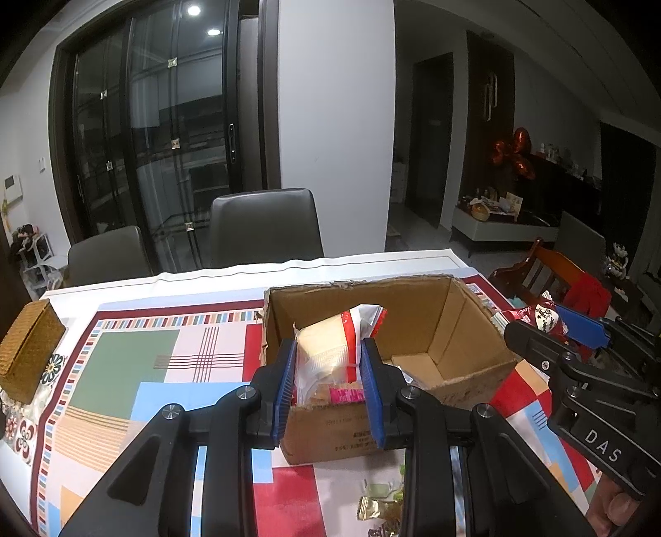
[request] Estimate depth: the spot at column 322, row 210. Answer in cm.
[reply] 131.1 cm
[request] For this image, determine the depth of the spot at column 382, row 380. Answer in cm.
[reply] 8.3 cm
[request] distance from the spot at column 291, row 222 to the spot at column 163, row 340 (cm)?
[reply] 56.4 cm
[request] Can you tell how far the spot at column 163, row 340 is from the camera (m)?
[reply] 0.384 m
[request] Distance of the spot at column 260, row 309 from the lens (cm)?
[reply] 46.7 cm
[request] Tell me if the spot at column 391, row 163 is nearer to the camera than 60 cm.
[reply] nope
